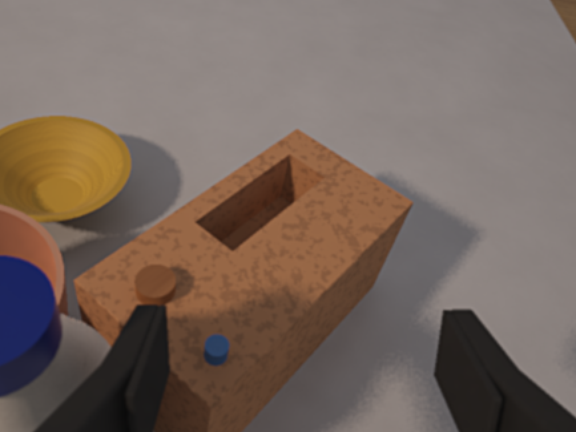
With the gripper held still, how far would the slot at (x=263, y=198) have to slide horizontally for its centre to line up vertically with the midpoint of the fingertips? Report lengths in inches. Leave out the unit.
4.1

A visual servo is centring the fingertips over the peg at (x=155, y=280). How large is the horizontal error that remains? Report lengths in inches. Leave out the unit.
2.6

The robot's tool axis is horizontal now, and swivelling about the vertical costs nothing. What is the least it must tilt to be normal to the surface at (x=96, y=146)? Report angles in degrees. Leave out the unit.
44

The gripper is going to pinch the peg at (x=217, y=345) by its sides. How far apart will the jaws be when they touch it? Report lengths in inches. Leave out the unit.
0.3

